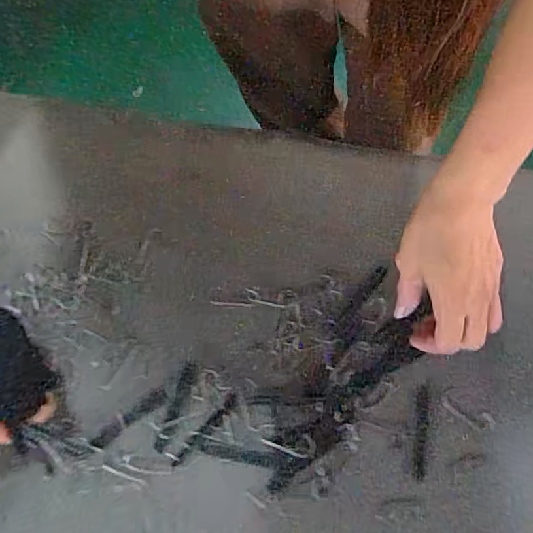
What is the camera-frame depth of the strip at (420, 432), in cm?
39.1
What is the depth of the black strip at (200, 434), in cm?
38.4
